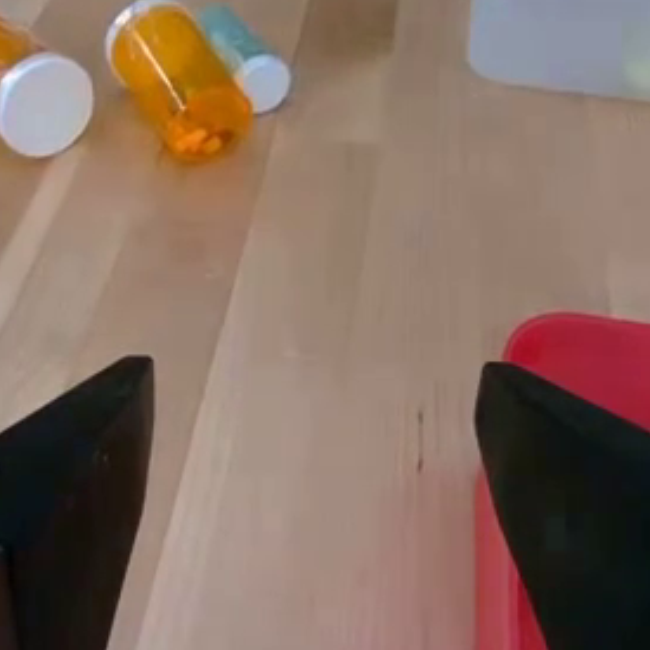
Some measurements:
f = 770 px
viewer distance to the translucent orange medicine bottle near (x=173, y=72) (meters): 0.330
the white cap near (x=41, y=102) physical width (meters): 0.045
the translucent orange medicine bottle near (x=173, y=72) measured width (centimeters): 4.1
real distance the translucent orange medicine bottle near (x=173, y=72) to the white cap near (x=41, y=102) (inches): 2.3
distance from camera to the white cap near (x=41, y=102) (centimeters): 32.5
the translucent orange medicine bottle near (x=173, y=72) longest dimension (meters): 0.078
